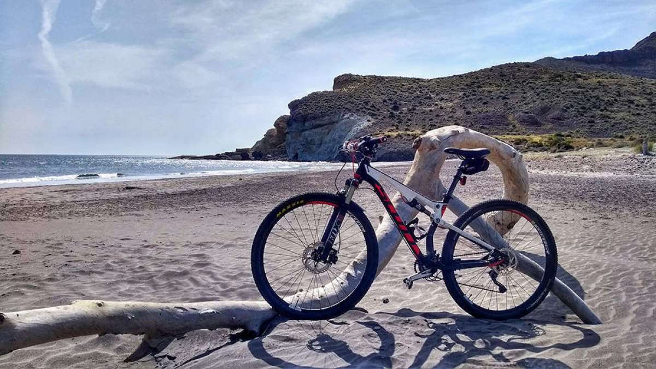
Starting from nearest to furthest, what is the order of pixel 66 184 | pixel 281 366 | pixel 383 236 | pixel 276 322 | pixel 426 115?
pixel 281 366, pixel 276 322, pixel 383 236, pixel 66 184, pixel 426 115

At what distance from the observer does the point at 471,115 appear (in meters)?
58.2

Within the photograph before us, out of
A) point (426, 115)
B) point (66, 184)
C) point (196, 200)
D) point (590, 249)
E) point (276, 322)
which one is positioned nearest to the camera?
point (276, 322)

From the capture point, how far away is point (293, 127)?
74188 millimetres

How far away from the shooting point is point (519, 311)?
12.9 ft

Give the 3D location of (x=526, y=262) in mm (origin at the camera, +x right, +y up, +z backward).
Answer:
(1957, -772, -4277)

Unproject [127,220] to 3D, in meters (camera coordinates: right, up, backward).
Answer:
(-5.15, -0.91, -11.13)

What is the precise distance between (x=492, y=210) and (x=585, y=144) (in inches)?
1365

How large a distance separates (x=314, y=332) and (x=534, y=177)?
1687cm

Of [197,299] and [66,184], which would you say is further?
[66,184]

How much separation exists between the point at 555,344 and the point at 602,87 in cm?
6708

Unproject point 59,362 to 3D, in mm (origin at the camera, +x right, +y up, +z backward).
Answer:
(-2133, -1410, -3438)

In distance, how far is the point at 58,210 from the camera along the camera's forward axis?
43.3 ft

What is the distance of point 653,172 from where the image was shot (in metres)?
17.0

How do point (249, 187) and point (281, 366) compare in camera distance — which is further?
point (249, 187)

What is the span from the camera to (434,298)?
16.1ft

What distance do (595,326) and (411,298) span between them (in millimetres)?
1795

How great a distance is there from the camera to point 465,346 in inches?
129

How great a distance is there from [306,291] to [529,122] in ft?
184

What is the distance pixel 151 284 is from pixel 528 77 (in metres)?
75.6

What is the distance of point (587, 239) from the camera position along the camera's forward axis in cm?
772

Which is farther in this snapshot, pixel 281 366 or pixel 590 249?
pixel 590 249

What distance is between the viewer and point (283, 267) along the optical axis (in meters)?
6.02
